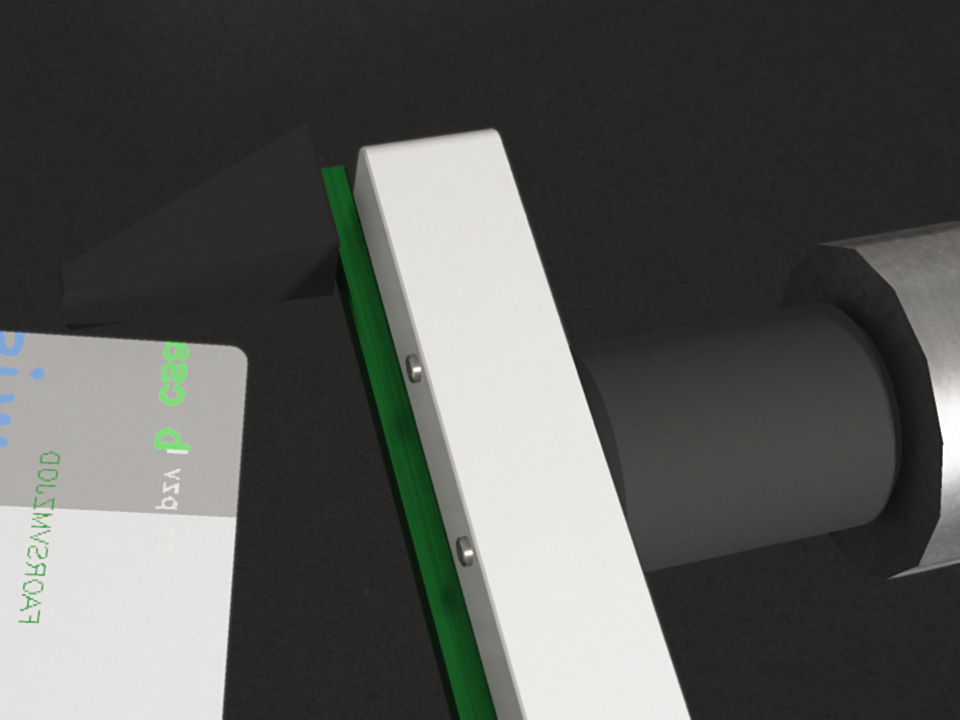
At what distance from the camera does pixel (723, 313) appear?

1.40 metres

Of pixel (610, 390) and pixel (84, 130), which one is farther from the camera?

Pixel (84, 130)

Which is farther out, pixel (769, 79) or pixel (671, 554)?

Pixel (769, 79)

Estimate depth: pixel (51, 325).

1.40 metres

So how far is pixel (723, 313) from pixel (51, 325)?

0.58 metres

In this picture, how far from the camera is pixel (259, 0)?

1.58 metres

